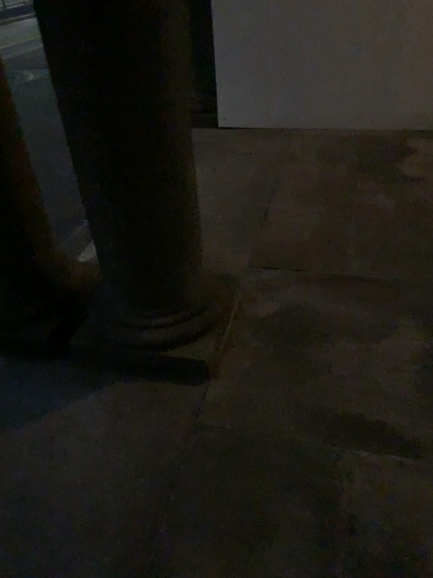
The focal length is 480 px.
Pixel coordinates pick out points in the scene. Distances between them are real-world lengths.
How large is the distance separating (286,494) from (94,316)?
1022 millimetres

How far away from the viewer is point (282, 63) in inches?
151

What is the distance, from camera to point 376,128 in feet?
12.9

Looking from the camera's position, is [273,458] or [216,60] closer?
[273,458]

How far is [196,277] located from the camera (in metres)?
1.86

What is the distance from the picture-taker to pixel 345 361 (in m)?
1.85

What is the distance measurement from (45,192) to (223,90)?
5.69 feet

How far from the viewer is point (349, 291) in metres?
2.21

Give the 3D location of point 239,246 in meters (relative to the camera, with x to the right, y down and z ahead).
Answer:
(0.13, -0.20, 2.61)

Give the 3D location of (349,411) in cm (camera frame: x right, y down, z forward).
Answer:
(46, 44, 165)

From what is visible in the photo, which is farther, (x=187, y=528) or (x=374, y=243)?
(x=374, y=243)

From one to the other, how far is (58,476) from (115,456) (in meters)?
0.18

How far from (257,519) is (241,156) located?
9.43 ft

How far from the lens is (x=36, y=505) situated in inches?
57.2

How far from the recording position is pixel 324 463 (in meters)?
1.50

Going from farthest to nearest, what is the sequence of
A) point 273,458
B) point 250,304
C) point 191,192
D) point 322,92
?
point 322,92 > point 250,304 > point 191,192 > point 273,458

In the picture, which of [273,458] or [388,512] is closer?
[388,512]

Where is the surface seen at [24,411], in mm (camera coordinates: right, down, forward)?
(-704, 473, 1763)

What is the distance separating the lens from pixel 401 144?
12.0 feet

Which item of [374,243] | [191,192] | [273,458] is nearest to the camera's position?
[273,458]

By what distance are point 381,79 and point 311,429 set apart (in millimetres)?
3118

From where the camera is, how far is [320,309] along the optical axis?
2.12 metres

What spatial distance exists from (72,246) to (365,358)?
62.7 inches
